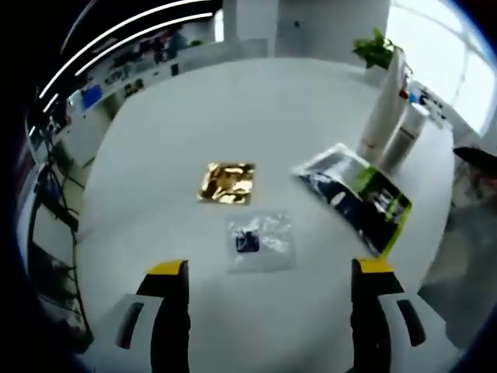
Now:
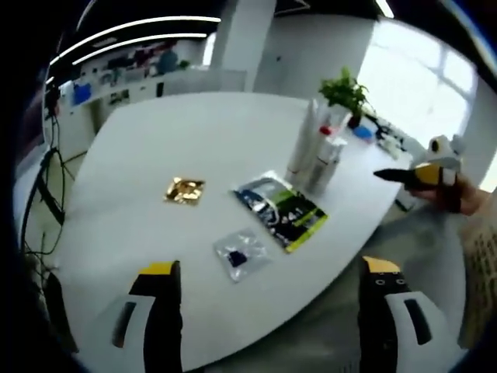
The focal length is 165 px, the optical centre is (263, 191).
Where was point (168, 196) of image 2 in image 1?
[203, 194]
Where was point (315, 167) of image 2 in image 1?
[398, 141]
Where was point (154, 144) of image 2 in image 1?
[175, 124]
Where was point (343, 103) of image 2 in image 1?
[382, 64]
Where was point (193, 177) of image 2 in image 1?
[235, 160]
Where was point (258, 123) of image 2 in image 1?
[300, 86]
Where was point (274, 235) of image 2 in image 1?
[364, 239]
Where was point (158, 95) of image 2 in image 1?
[173, 75]
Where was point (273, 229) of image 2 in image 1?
[362, 231]
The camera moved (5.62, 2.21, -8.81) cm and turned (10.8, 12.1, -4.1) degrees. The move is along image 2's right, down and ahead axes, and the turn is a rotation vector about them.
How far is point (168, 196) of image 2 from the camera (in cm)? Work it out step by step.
In image 1: (203, 194)
Lens distortion: too large to triangulate
Estimated depth ~ 25.6 cm
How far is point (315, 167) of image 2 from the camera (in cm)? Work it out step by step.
In image 1: (398, 141)
Lens distortion: too large to triangulate
Estimated depth ~ 30.0 cm
